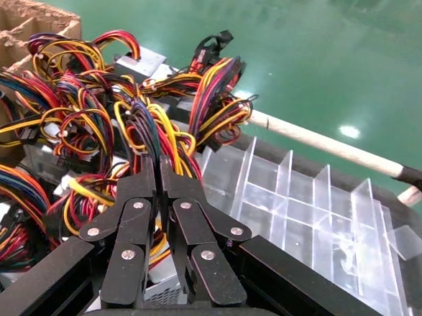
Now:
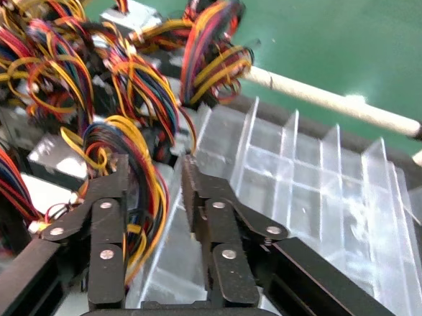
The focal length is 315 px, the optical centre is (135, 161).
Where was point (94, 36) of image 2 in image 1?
[113, 86]
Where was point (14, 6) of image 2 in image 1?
[44, 56]
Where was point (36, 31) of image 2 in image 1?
[67, 85]
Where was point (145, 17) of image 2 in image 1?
[156, 64]
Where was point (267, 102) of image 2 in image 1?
[264, 141]
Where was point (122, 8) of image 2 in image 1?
[135, 55]
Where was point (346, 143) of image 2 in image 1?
[336, 181]
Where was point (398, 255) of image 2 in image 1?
[384, 289]
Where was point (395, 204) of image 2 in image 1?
[381, 240]
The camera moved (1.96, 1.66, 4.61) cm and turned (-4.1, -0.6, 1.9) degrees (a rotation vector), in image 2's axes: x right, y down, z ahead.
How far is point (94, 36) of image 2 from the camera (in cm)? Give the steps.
In image 1: (113, 86)
Lens distortion: small
Without the rotation = (113, 86) rotated by (4.1, 0.6, -1.9) degrees = (113, 63)
Shift in y = 63 - 36 = 27 px
Pixels from centre = 63 - 161 = -98 px
Depth = (focal length · move down - pixels from centre · move ahead) / shift = (315 · 1.66 - (-98) · 4.61) / 27 = (522.9 - (-451.78)) / 27 = 974.68 / 27 = 36.1 cm
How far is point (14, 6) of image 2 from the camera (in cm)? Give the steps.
In image 1: (44, 56)
Lens distortion: small
Without the rotation = (44, 56) rotated by (4.1, 0.6, -1.9) degrees = (41, 34)
Shift in y = 34 - 6 = 28 px
Pixels from centre = 34 - 161 = -127 px
Depth = (focal length · move down - pixels from centre · move ahead) / shift = (315 · 1.66 - (-127) · 4.61) / 28 = (522.9 - (-585.47)) / 28 = 1108.37 / 28 = 39.6 cm
